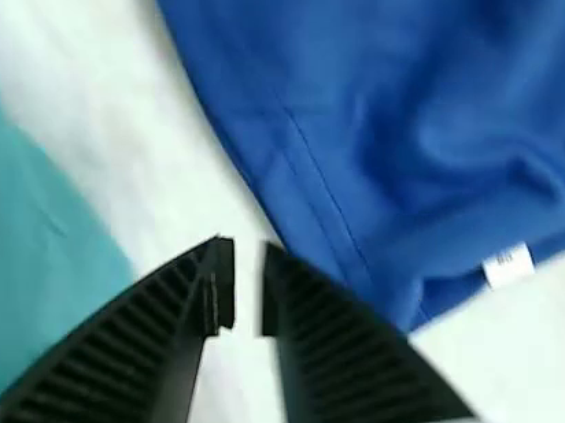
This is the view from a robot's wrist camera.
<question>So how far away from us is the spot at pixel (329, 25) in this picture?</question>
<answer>Around 0.181 m</answer>
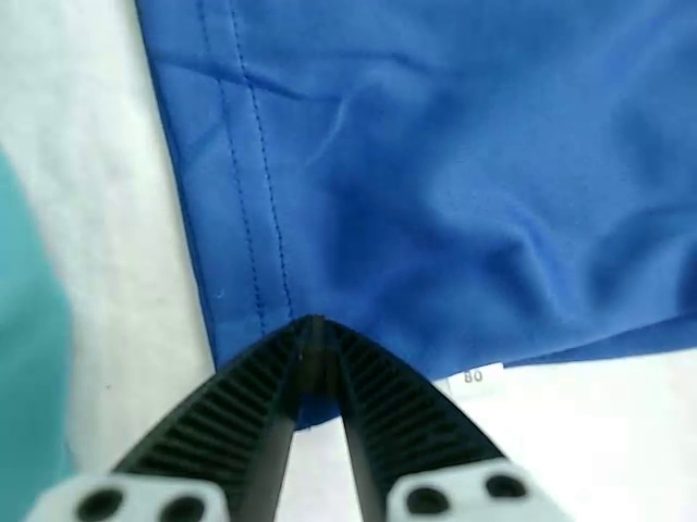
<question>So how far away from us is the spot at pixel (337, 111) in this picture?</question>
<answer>Around 0.122 m</answer>
